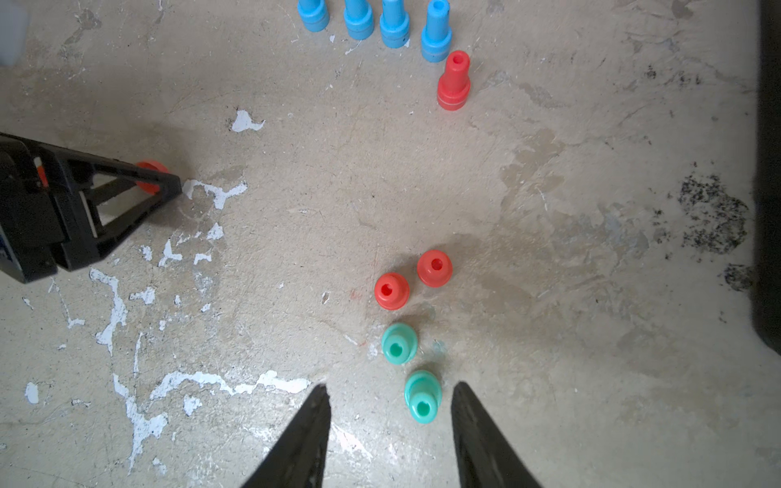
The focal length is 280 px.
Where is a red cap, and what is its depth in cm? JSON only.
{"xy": [435, 266], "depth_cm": 18.6}
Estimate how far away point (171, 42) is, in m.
0.276
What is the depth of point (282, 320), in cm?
21.9
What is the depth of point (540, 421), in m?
0.191
